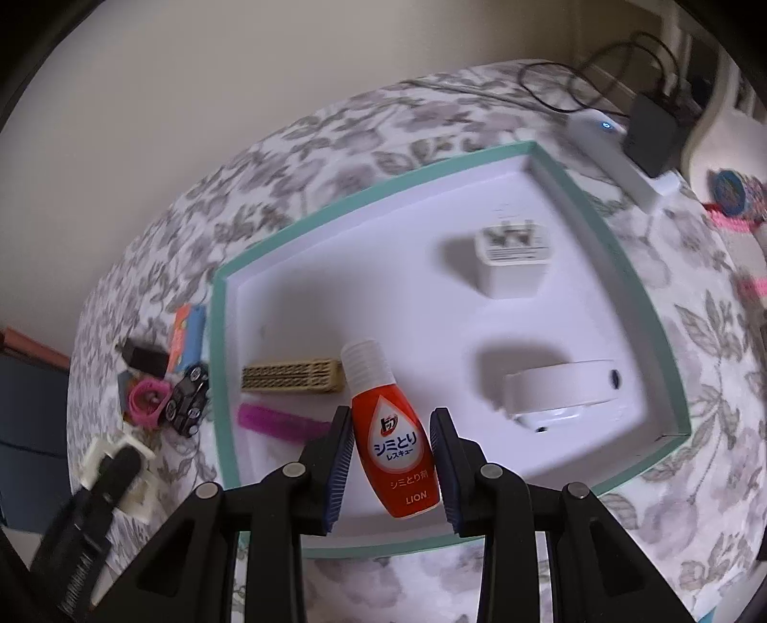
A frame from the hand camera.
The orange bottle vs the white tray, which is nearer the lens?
the orange bottle
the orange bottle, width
2.5 cm
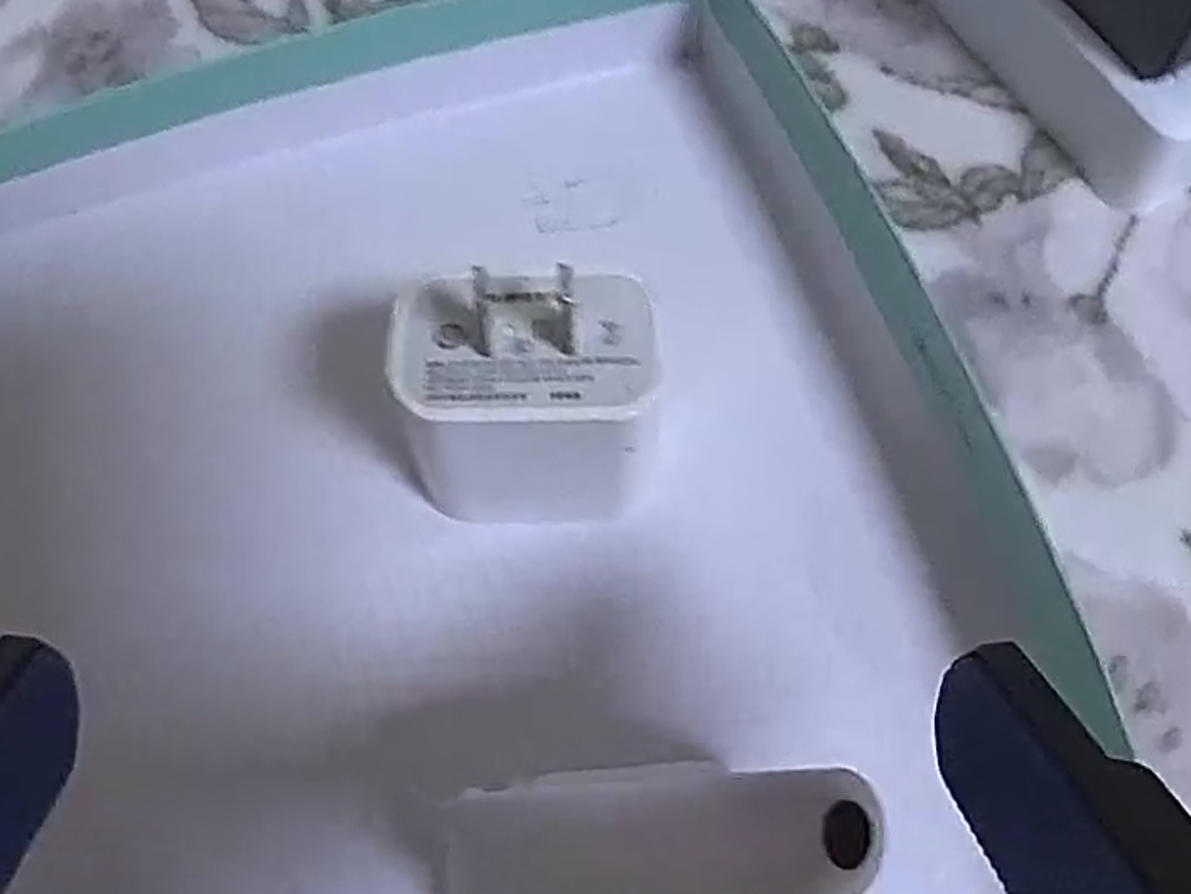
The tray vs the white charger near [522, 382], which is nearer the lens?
the white charger
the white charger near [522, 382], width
3.9 cm
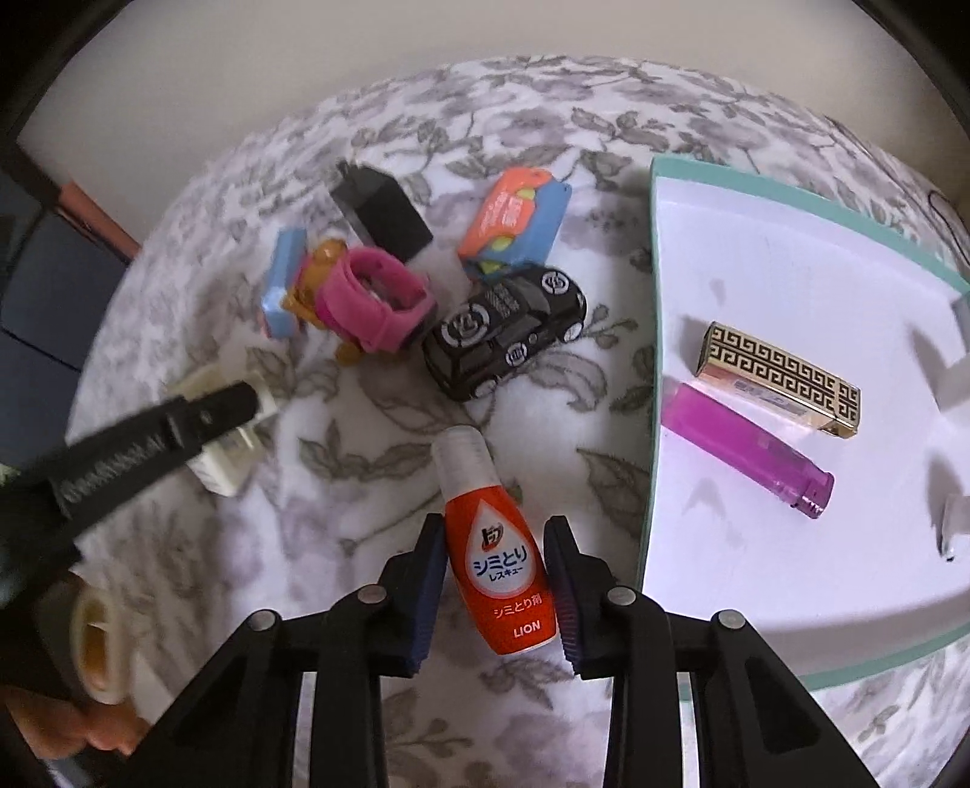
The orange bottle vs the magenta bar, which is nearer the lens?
the orange bottle
